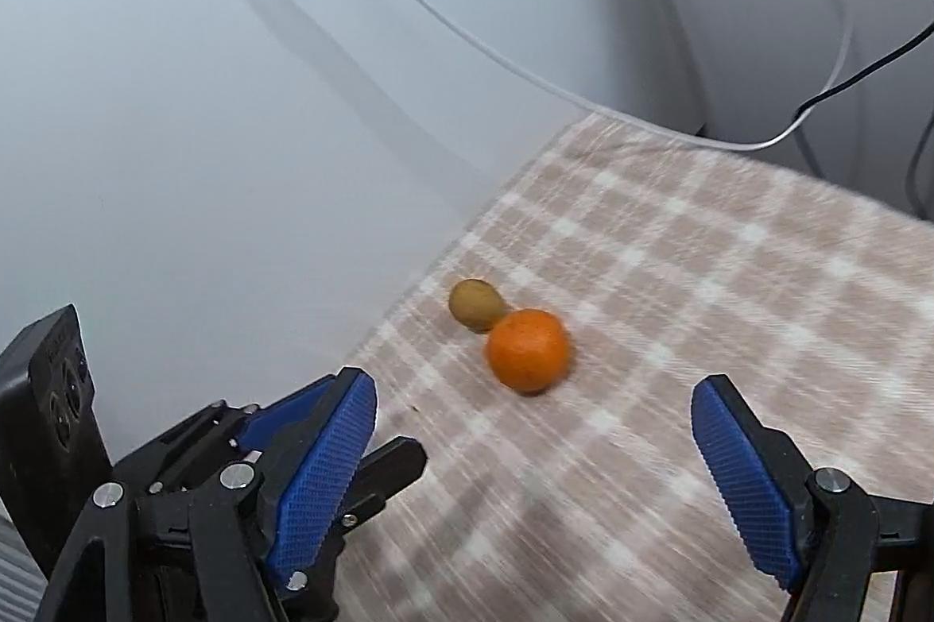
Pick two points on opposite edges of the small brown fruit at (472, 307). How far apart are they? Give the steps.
Physical span ≈ 2.5 cm
Edges: (459, 321), (493, 286)
Apparent span = √((493 - 459)² + (321 - 286)²) = 49 px
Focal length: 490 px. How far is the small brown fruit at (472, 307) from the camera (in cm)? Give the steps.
Depth = focal length · physical span / apparent span = 490 · 2.5 / 49 = 25.0 cm
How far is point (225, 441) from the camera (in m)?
0.169
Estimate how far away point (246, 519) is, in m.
0.062
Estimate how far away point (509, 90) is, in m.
0.314
